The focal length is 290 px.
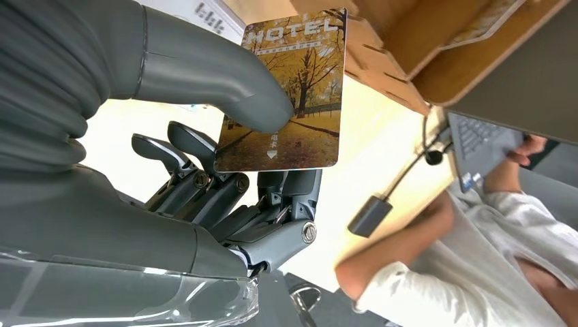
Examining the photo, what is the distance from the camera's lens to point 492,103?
0.350 metres

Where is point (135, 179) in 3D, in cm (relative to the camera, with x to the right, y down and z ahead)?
(-15.2, 1.2, 29.3)

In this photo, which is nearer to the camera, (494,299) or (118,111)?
(118,111)

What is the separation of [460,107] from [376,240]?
0.914ft

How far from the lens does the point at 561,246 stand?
614 mm

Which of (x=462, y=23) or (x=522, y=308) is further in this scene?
(x=522, y=308)

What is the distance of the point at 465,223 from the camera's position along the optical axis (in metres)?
0.624

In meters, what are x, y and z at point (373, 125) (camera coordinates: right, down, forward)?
(0.117, -0.057, 0.402)

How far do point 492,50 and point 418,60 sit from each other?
54 mm

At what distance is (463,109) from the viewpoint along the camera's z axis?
391 millimetres

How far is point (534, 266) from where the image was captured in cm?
59.4

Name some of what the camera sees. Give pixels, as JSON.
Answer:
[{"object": "room key", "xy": [286, 92]}]

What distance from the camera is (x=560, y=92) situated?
0.294 m

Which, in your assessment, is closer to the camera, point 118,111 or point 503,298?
point 118,111

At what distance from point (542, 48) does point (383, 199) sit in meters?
0.282

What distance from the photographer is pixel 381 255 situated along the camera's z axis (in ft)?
1.710

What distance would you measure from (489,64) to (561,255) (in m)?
0.629

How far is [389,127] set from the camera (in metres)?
0.418
